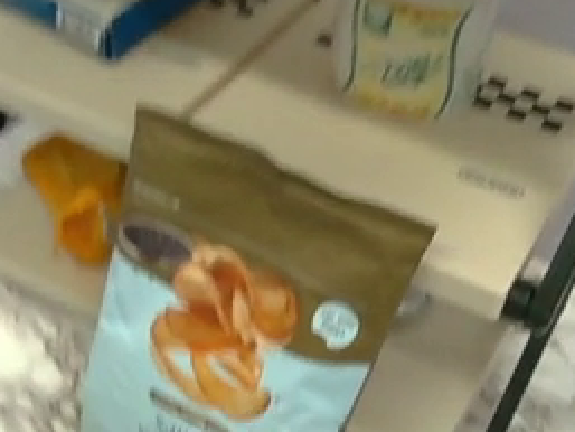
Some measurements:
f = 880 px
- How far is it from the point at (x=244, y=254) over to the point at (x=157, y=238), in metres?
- 0.059 metres
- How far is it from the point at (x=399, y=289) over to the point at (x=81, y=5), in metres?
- 0.293 metres
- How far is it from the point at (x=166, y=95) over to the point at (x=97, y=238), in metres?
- 0.180 metres
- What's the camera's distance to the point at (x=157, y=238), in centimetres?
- 55.0 centimetres
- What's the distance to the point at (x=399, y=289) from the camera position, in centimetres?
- 49.1 centimetres
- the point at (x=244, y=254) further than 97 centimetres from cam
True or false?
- False
